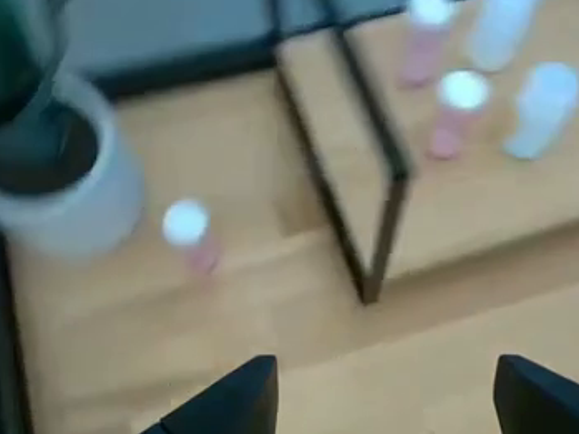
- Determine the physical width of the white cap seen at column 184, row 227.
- 3 cm or so.
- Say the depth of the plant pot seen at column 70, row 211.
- 33 cm, roughly.
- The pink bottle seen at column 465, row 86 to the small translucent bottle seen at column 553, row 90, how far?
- Somewhere around 5 cm.
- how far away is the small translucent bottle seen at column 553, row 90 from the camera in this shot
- I'd say 32 cm.
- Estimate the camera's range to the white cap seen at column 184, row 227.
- Approximately 33 cm.
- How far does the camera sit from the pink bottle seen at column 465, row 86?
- I'd say 32 cm.
